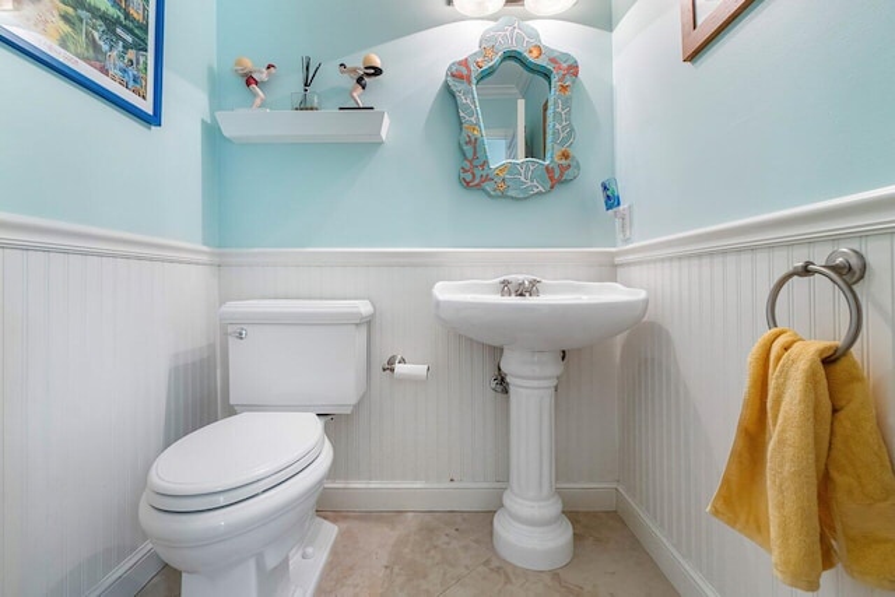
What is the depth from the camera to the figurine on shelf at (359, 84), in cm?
134.7
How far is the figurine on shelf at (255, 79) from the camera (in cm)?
136.1
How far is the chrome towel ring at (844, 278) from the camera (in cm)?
58.4
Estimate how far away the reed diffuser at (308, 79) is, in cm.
136.7
